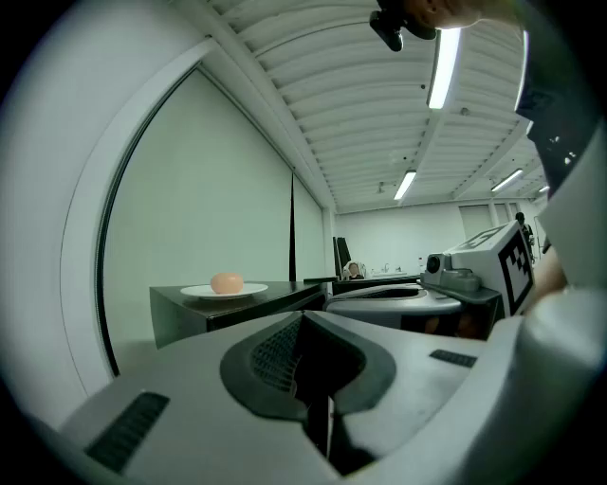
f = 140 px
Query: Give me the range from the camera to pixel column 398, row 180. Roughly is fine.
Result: Approximately 3.1 m.
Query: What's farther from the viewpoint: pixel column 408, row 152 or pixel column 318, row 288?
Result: Pixel column 408, row 152 sits farther back.
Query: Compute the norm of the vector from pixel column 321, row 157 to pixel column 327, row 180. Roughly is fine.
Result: That's roughly 0.8 m.
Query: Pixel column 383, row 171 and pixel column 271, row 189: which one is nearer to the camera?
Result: Going with pixel column 271, row 189.
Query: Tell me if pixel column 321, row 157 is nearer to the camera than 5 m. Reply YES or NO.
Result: YES.
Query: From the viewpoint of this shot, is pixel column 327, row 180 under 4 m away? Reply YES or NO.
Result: YES.
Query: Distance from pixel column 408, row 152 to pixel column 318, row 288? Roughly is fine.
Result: Close to 3.2 m.
